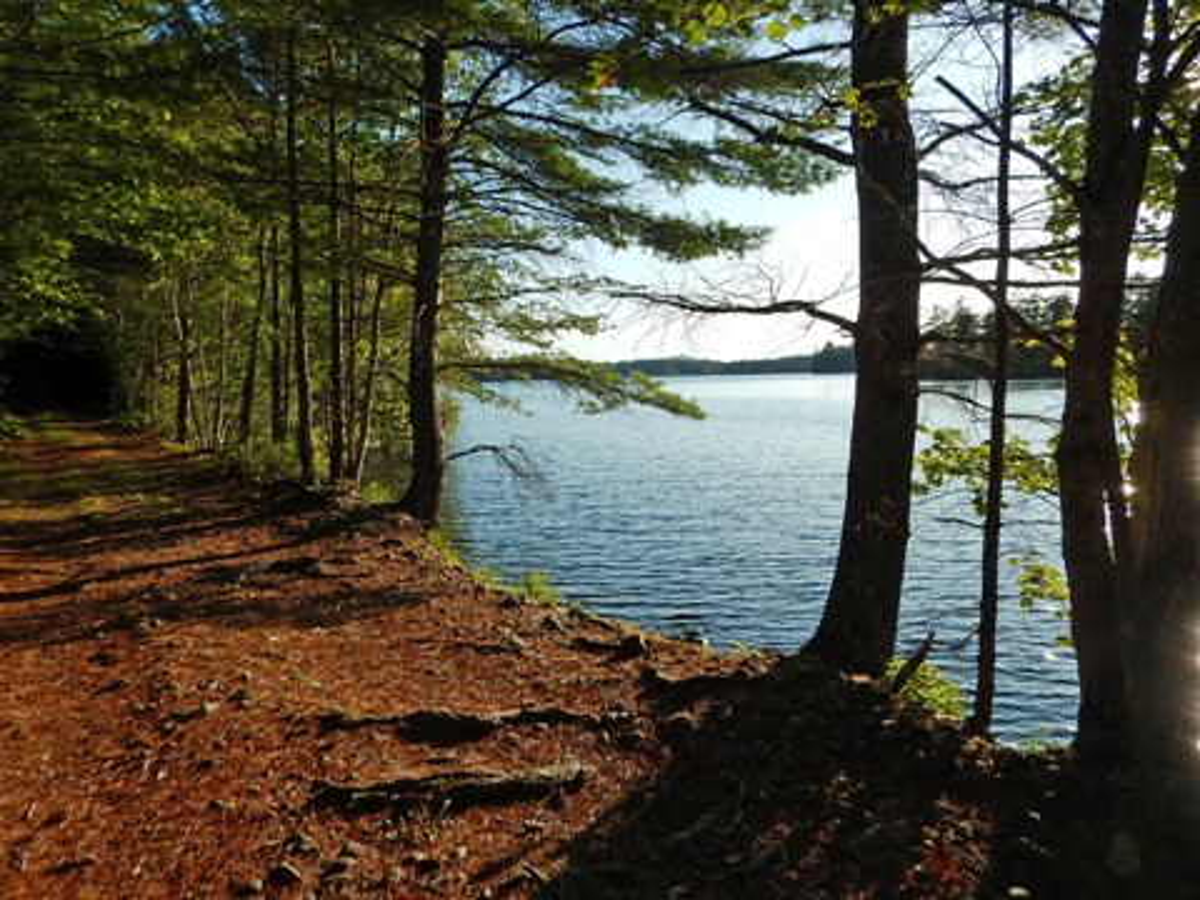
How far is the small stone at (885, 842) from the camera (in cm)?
379.7
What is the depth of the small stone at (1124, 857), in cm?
355.6
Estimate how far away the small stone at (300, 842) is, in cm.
400.0
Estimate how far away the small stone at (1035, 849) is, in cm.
368.6
